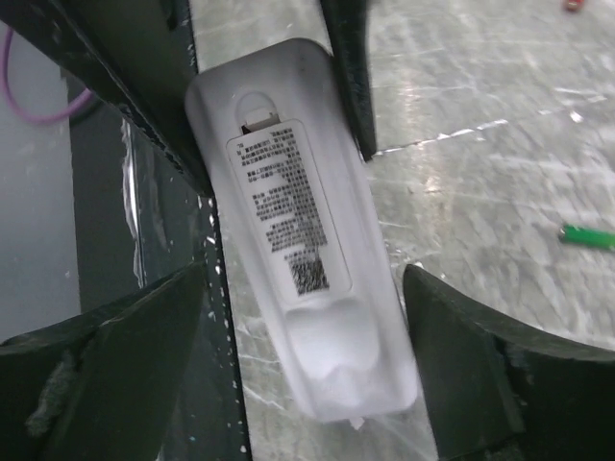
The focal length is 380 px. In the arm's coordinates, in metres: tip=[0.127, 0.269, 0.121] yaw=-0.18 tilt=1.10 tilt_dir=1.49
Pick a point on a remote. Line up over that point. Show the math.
Remote: at (299, 231)
Going straight down, the gripper lands at: (300, 275)
Gap right in the picture ≈ 0.008 m
Gap up in the picture ≈ 0.011 m
Picture right, in the arm's axes = (cos(yaw), sin(yaw)) = (cos(-0.18), sin(-0.18)) = (0.984, -0.179)
Picture up, in the arm's axes = (-sin(yaw), cos(yaw)) = (0.179, 0.984)
Move = gap right × picture right + gap up × picture up = 0.008 × (0.984, -0.179) + 0.011 × (0.179, 0.984) = (0.010, 0.009) m
New position = tip + move = (0.127, 0.269) + (0.010, 0.009) = (0.137, 0.278) m
Distance to move = √(0.010² + 0.009²) = 0.013 m
Lined up already (within 0.02 m)? 0.013 < 0.02, so yes
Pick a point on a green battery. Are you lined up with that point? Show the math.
Green battery: at (588, 235)
Going straight down, the gripper lands at: (300, 275)
Gap right in the picture ≈ 0.152 m
Gap up in the picture ≈ 0.031 m
Picture right, in the arm's axes = (cos(yaw), sin(yaw)) = (cos(-0.18), sin(-0.18)) = (0.984, -0.179)
Picture up, in the arm's axes = (-sin(yaw), cos(yaw)) = (0.179, 0.984)
Move = gap right × picture right + gap up × picture up = 0.152 × (0.984, -0.179) + 0.031 × (0.179, 0.984) = (0.155, 0.003) m
New position = tip + move = (0.127, 0.269) + (0.155, 0.003) = (0.282, 0.272) m
Distance to move = √(0.155² + 0.003²) = 0.155 m
Lined up (within 0.02 m)? 0.155 ≥ 0.02, so no
